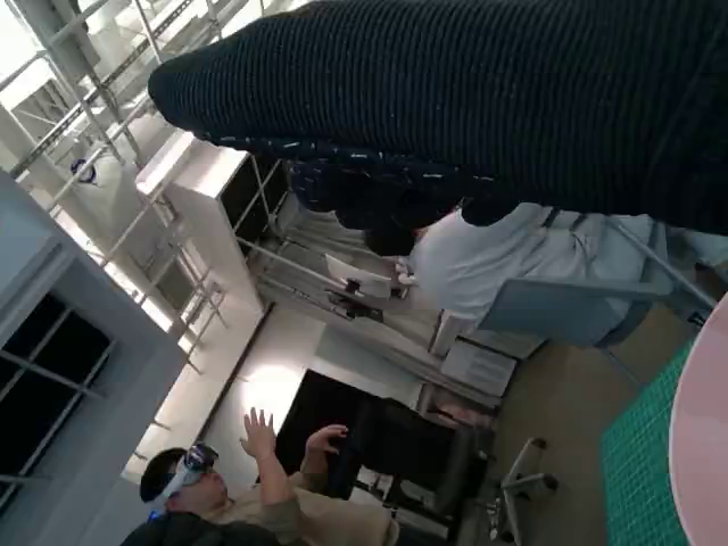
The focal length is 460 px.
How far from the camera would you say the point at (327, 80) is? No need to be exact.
7 centimetres
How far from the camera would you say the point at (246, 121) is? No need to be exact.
8 centimetres
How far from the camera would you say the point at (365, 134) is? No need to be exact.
7 centimetres
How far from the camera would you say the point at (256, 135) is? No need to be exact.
8 centimetres
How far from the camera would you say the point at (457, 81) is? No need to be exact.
7 centimetres
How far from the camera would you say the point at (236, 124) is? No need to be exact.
8 centimetres
